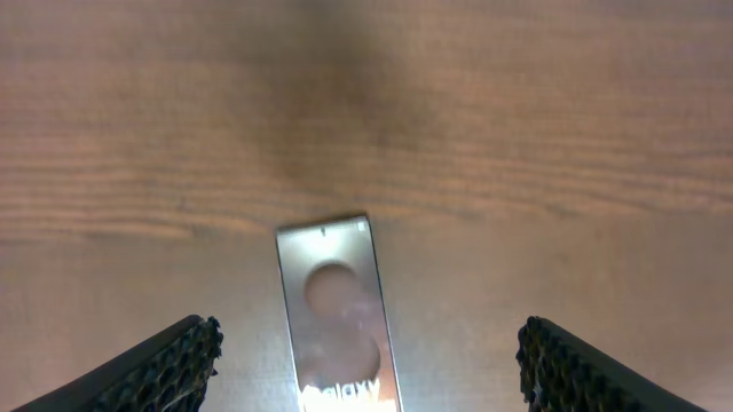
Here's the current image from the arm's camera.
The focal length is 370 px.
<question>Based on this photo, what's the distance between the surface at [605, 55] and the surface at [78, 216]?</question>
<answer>They're about 47.7 centimeters apart.</answer>
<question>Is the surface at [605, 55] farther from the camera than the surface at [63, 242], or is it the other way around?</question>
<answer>My answer is the surface at [605, 55].</answer>
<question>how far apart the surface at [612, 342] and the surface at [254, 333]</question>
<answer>~30.4 centimeters</answer>
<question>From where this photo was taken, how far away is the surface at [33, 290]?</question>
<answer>Roughly 27.5 centimeters from the viewpoint.</answer>
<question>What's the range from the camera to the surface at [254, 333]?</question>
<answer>Close to 29.0 centimeters.</answer>
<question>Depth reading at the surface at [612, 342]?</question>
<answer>Looks like 32.2 centimeters.</answer>
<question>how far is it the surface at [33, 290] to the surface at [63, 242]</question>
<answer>Looks like 4.0 centimeters.</answer>
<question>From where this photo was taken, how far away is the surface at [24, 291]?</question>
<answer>Close to 27.5 centimeters.</answer>
